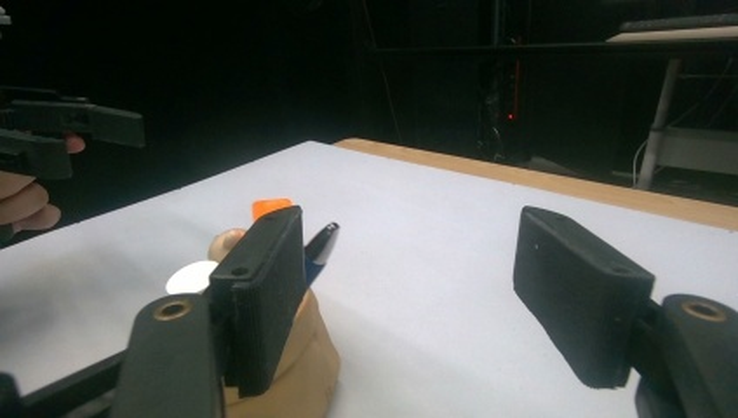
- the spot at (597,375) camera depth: 7.2cm.
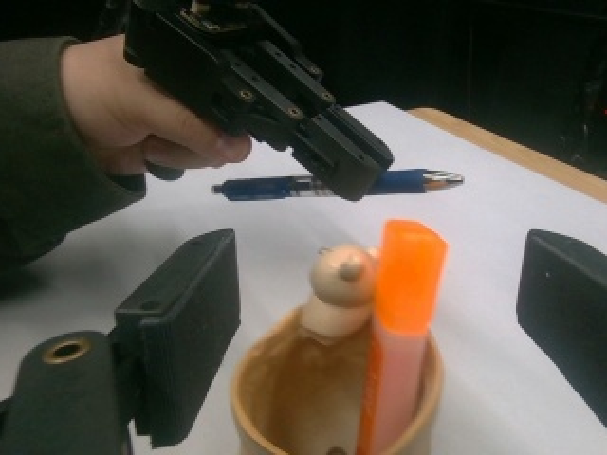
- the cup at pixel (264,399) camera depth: 16.1cm.
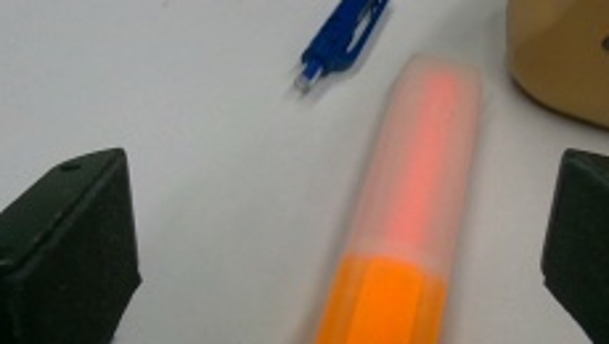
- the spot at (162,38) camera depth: 20.7cm.
